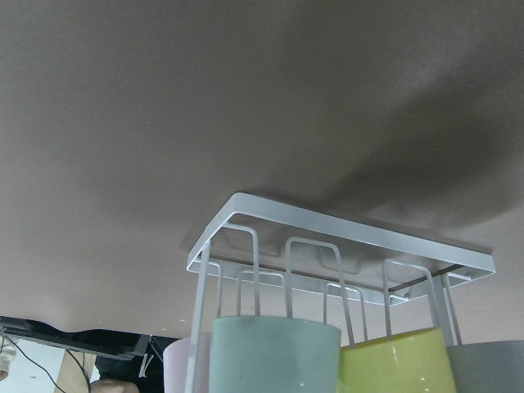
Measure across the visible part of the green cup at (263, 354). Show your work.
Actual size ≈ 6.9 cm
Endpoints: (210, 354), (339, 354)
Size in the image = 339 − 210 = 129 px
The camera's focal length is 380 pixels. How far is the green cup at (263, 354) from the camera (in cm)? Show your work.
Depth = focal length × actual size / size in the image = 380 × 6.9 / 129 = 20.3 cm
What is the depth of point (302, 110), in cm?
17.8
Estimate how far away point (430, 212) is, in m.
0.256
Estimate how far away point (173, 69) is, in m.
0.159
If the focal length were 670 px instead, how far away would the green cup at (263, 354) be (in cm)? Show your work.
Depth = focal length × actual size / size in the image = 670 × 6.9 / 129 = 35.8 cm
